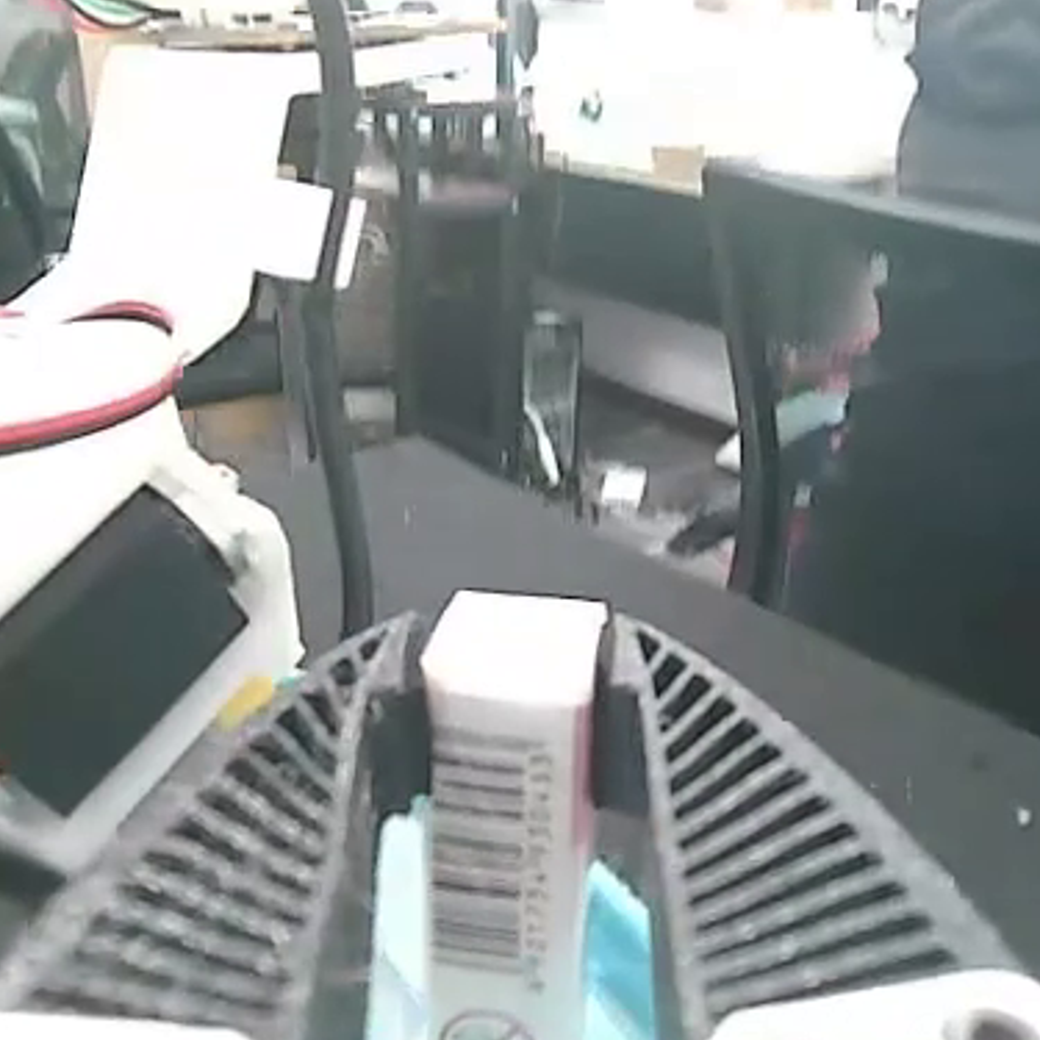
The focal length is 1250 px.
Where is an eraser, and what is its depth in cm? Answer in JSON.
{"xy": [514, 750], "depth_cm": 12.0}
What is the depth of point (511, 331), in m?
2.225
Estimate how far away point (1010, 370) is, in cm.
66.7
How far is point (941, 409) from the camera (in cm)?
70.1
